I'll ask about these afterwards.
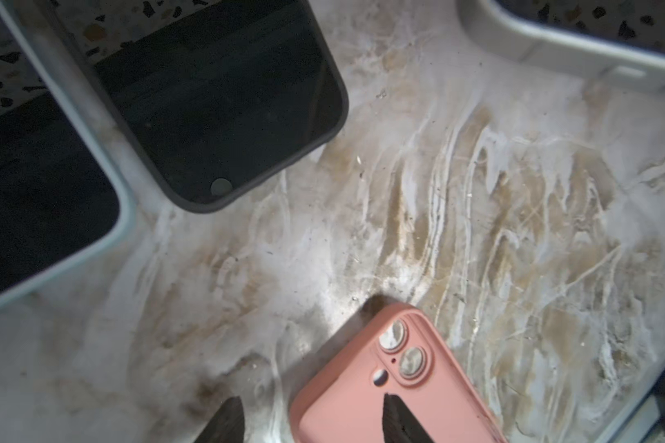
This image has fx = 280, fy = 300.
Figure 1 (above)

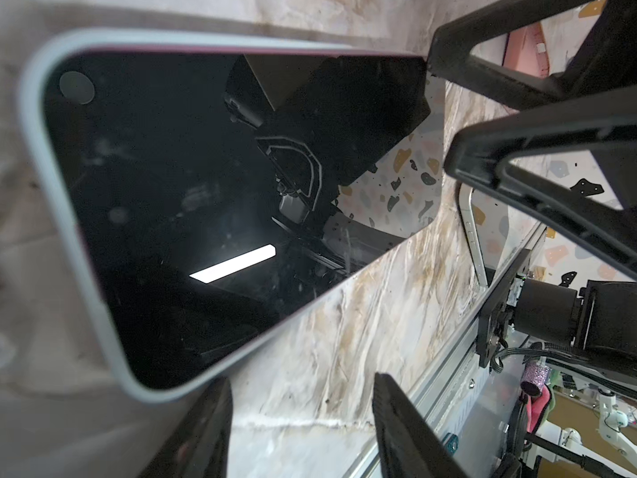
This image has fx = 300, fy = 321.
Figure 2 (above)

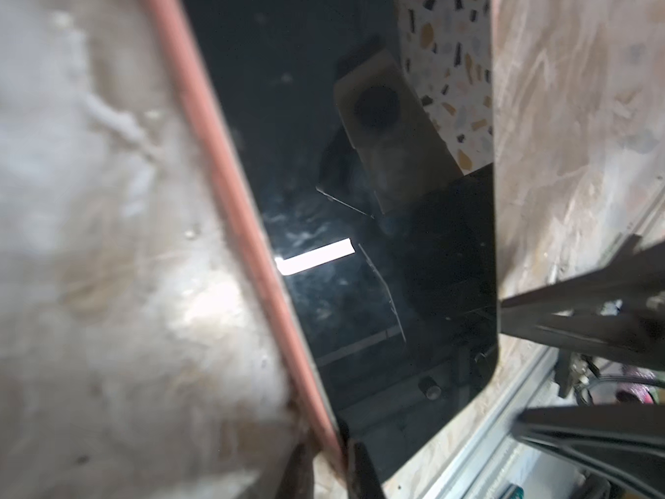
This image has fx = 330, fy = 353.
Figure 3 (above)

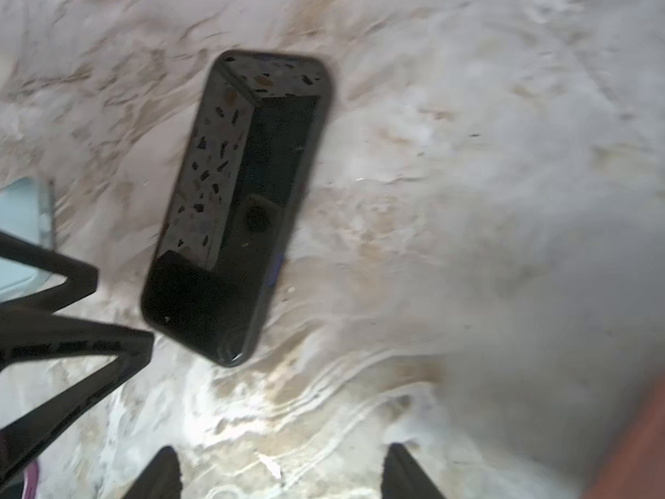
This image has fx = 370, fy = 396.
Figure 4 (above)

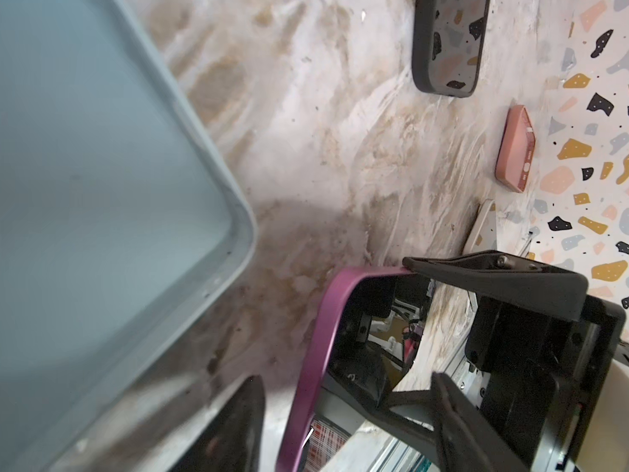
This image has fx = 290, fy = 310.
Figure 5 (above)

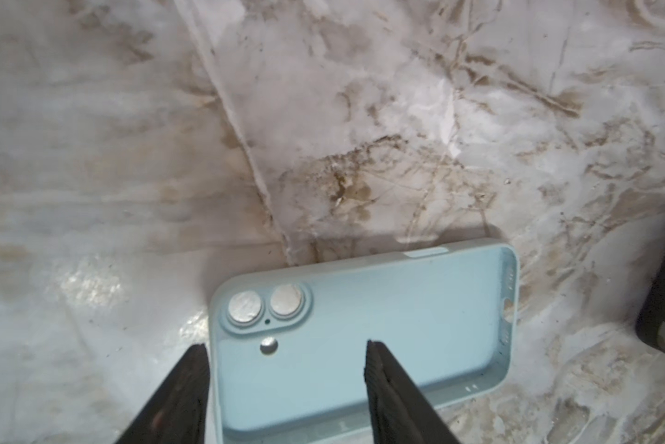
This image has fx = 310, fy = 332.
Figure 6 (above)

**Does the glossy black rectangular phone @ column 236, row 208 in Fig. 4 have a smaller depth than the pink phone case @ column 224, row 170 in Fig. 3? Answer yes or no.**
no

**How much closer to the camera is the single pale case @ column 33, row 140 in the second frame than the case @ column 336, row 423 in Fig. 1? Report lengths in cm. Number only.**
6.9

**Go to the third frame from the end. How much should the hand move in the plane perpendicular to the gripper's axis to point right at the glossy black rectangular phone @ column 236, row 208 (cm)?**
2.2 to the left; 2.3 up

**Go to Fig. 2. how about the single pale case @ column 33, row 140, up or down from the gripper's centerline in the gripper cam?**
up

